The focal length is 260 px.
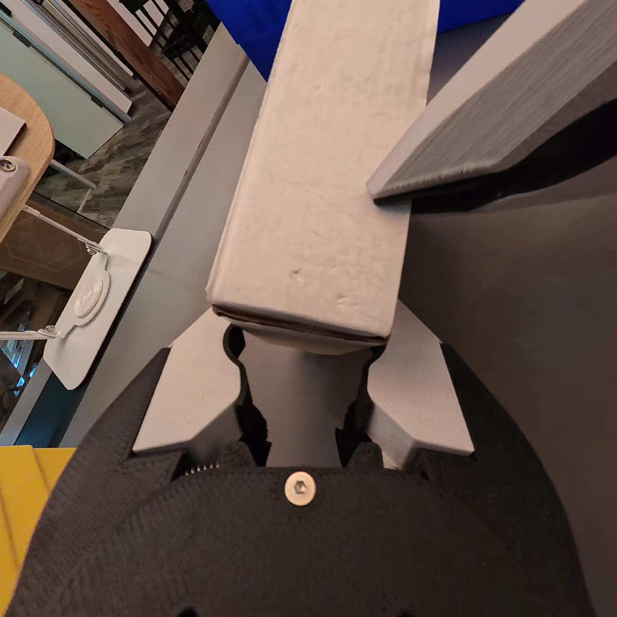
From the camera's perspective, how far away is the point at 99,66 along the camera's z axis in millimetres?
3215

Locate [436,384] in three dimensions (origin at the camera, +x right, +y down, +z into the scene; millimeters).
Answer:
(37, 22, 76)

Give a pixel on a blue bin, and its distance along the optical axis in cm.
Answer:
(253, 30), 27.1 cm

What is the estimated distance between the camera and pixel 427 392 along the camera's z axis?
7.3 centimetres

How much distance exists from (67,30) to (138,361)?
190.09 inches

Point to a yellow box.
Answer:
(23, 494)

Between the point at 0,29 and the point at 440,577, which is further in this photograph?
the point at 0,29

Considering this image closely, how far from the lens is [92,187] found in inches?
117.39

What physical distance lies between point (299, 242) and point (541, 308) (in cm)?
13.5

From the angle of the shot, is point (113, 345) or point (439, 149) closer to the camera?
point (439, 149)

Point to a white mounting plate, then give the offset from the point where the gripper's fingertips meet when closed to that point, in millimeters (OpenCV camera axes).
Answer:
[97,300], offset (-290, 4, 203)

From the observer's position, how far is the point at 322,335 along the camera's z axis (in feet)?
0.24

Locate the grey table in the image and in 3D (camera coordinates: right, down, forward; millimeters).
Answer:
(501, 300), at (104, -4, 140)

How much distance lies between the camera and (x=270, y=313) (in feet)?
0.23

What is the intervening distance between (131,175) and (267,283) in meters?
3.30

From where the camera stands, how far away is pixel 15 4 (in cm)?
233.6

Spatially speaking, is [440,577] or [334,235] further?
[334,235]

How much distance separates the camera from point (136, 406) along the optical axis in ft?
0.23

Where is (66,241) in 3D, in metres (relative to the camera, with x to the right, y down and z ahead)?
(-1.904, -0.529, 2.033)

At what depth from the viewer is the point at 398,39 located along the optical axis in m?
0.08

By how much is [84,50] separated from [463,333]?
5051 millimetres

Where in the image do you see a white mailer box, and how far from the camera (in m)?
[317, 187], 0.073 m
